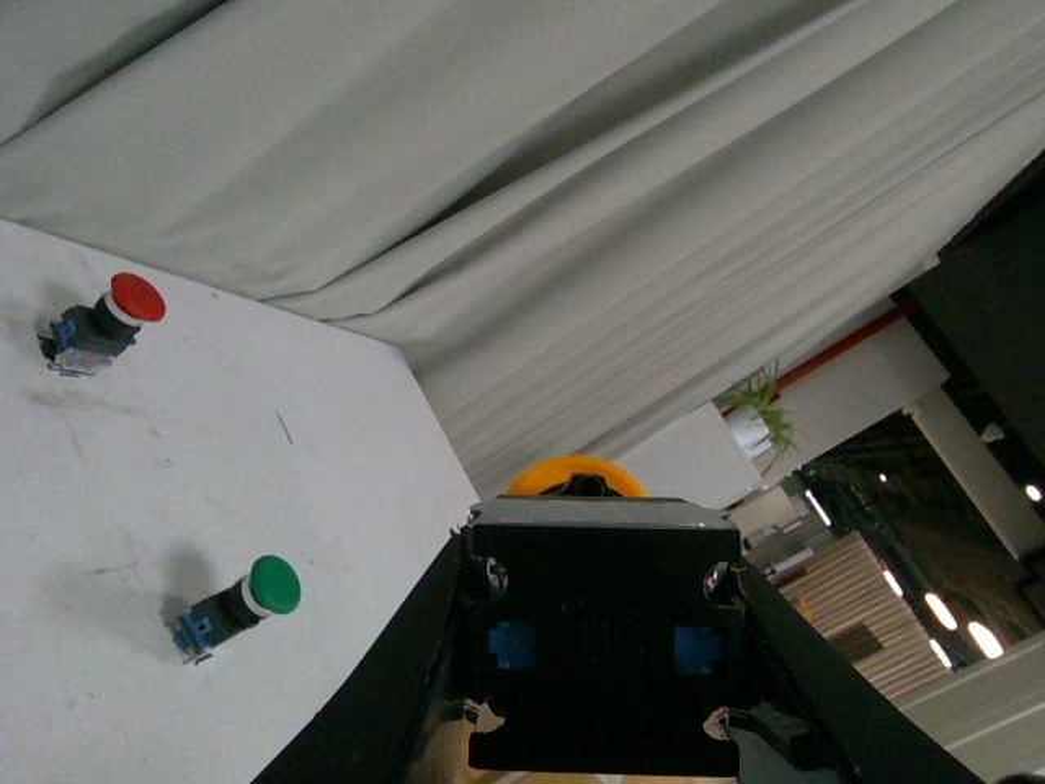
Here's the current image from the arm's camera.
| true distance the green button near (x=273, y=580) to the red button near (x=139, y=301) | 8.1 inches |
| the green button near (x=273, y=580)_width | 1.2 inches |
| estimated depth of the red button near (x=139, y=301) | 16.8 inches |
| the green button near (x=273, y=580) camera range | 15.6 inches |
